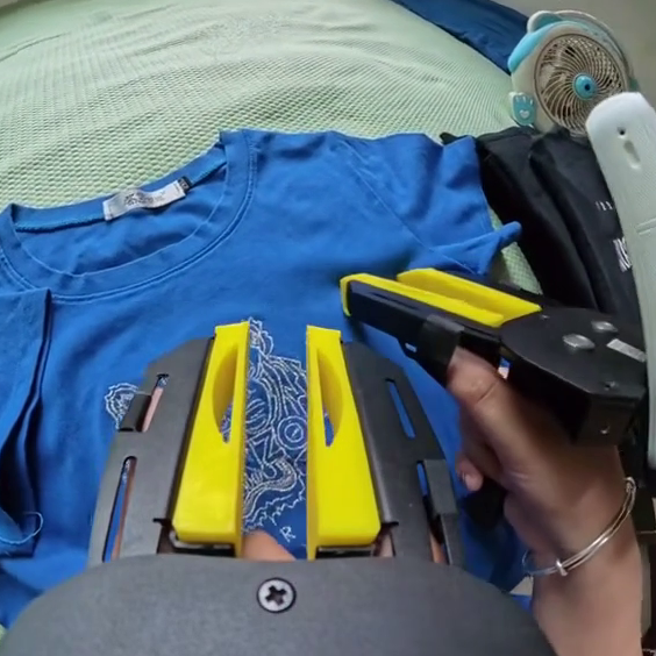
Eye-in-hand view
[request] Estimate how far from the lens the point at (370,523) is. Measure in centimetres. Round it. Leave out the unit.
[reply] 6
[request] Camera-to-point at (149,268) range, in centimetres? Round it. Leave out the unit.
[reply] 23
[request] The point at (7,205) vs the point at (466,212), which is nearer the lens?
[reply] point at (7,205)
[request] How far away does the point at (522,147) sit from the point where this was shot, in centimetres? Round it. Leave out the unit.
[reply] 34
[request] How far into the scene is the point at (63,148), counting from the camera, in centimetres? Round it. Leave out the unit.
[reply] 25
